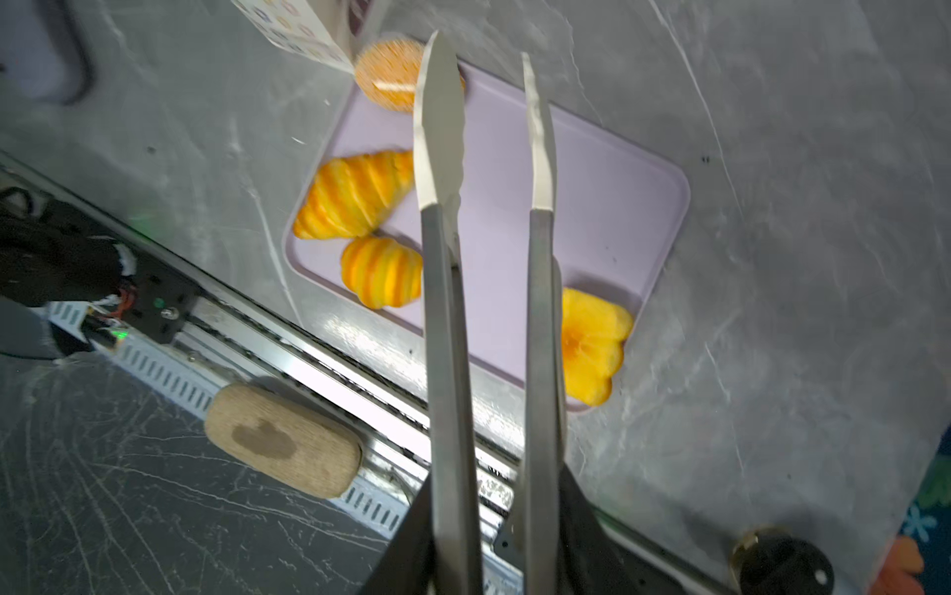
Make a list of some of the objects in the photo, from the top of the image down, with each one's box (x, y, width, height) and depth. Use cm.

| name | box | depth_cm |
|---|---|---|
| round orange bun | [355, 39, 69, 74] | 32.3 |
| light purple tray | [284, 65, 406, 320] | 36.0 |
| yellow croissant | [293, 151, 121, 88] | 32.4 |
| yellow croissant | [341, 237, 82, 72] | 32.3 |
| beige oval block | [205, 384, 157, 114] | 32.6 |

